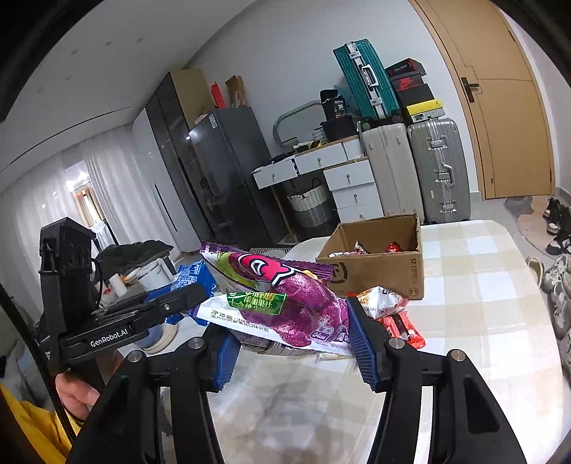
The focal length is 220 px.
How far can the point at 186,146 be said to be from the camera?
2151mm

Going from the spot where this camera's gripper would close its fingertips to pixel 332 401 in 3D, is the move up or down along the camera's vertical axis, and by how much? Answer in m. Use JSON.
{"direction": "down", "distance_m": 0.178}

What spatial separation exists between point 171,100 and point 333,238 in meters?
2.711

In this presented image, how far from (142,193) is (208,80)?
2.037 m

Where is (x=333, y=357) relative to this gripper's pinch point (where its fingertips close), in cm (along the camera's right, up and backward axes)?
(6.0, -14.2, -19.1)

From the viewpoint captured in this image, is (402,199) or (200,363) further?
(402,199)

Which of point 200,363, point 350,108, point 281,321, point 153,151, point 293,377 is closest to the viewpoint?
point 200,363

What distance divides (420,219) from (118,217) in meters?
3.811

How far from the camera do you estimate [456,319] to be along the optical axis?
275mm

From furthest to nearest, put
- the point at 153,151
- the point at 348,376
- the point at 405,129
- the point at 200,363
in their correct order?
the point at 153,151 → the point at 405,129 → the point at 348,376 → the point at 200,363

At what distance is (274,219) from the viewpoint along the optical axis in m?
2.189

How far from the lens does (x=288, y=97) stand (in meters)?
1.805

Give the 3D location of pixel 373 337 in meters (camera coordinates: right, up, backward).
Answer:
(0.031, -0.036, -0.078)

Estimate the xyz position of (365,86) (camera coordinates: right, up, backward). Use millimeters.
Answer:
(472, 1080, -1119)

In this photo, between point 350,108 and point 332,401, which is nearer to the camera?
point 332,401

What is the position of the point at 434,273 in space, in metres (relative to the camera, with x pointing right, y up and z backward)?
(0.294, -0.054, -0.393)

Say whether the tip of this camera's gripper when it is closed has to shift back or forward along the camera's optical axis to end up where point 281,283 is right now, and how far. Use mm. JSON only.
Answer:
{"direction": "back", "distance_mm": 34}

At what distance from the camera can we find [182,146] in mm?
2168

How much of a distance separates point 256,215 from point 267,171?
49.7cm

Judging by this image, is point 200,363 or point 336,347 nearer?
point 200,363

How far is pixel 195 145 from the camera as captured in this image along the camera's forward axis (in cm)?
202.6

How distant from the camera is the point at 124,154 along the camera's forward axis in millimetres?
2518

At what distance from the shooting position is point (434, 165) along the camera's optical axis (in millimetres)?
1132

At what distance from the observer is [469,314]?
0.266m

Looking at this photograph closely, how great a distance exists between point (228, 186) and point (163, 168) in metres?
1.367

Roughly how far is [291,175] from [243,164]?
22.76 inches

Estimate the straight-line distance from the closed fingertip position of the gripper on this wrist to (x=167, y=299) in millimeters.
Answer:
101
